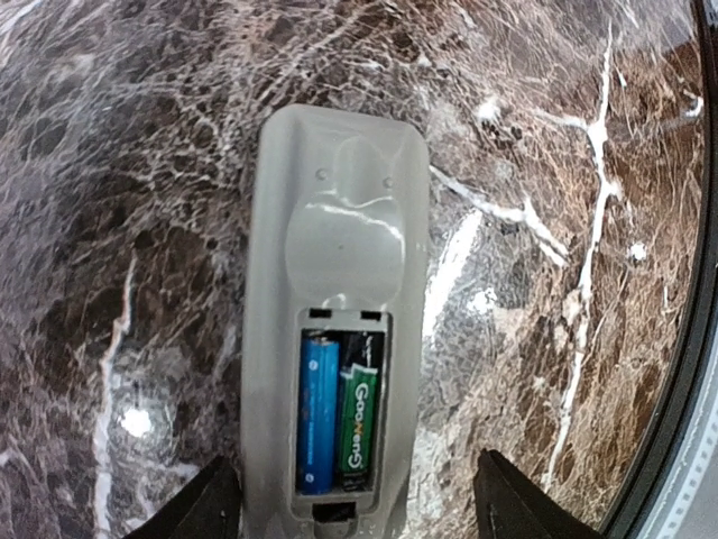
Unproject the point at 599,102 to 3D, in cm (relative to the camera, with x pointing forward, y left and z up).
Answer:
(15.3, -12.6, 8.4)

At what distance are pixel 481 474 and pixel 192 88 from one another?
5.50 inches

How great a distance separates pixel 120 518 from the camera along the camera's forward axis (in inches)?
3.64

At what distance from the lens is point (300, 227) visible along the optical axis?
3.61 inches

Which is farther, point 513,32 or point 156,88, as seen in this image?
point 513,32

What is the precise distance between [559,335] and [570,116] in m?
0.10

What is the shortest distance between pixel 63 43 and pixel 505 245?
17.7 cm

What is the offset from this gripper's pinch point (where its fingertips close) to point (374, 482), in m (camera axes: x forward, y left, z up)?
(0.001, -0.004, -0.003)

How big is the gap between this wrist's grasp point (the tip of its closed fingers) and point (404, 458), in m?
0.01

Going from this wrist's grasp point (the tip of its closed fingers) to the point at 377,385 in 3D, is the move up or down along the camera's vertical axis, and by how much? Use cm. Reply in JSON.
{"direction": "up", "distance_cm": 2.5}

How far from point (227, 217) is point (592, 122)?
16.7cm

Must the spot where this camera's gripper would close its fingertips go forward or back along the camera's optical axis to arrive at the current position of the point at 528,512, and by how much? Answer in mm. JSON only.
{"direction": "back", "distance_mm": 33}

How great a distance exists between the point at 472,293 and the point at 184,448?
10.6cm

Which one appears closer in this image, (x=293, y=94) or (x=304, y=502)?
(x=304, y=502)

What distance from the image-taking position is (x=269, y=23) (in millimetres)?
113

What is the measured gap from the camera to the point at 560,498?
0.14 meters

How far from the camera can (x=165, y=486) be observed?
0.10 m

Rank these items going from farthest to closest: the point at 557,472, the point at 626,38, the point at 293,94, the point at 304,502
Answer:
the point at 626,38, the point at 557,472, the point at 293,94, the point at 304,502

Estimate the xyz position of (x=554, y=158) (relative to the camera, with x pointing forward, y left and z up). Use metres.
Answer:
(0.140, -0.085, 0.047)

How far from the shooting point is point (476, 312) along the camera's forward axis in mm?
126

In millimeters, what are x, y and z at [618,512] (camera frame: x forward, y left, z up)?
(148, -149, -134)

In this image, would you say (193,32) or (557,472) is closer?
(193,32)

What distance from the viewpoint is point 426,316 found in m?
0.12

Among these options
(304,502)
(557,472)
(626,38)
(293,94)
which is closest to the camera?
(304,502)

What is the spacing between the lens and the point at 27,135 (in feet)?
0.30

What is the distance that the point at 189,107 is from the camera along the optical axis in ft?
0.35
